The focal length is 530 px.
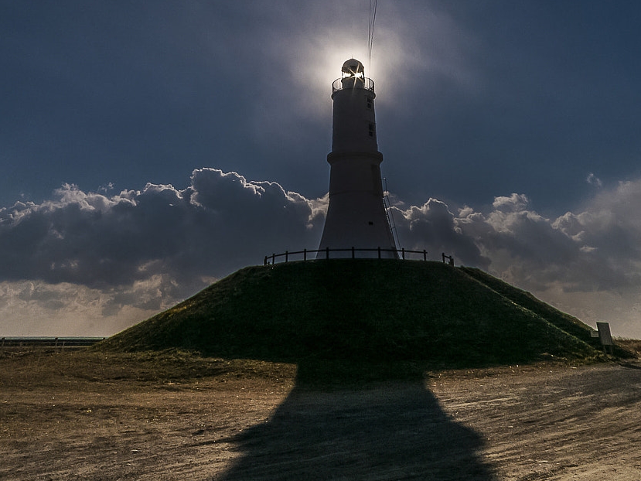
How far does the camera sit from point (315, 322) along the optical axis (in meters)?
31.8

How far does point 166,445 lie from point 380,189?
37.0 meters

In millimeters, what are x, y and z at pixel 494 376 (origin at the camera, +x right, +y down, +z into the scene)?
(7423, 5800, 23243)

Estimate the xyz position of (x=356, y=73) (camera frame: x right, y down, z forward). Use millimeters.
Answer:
(3262, -15625, 48437)

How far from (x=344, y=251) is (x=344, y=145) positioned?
948 cm

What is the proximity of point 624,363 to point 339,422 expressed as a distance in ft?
71.2

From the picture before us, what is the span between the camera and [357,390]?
2043cm

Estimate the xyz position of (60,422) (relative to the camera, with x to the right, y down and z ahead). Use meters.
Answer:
(-6.55, 4.55, 13.28)

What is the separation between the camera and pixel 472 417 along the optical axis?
43.2 feet

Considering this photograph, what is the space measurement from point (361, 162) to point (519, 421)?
3452 centimetres

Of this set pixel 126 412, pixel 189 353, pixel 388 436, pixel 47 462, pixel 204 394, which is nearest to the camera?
pixel 47 462

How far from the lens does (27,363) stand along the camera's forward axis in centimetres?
2963

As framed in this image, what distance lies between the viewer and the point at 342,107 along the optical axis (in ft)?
152

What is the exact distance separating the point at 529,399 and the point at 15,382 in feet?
65.2

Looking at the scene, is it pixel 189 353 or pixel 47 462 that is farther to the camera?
pixel 189 353

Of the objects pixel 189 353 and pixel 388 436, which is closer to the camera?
pixel 388 436

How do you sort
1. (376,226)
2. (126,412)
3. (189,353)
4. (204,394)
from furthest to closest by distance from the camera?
(376,226), (189,353), (204,394), (126,412)

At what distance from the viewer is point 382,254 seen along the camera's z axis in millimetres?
43347

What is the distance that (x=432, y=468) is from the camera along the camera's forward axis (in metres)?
8.65

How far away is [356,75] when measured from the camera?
48.2m

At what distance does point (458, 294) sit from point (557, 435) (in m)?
26.4

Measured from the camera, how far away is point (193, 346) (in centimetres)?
3027

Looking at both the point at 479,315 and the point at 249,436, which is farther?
the point at 479,315
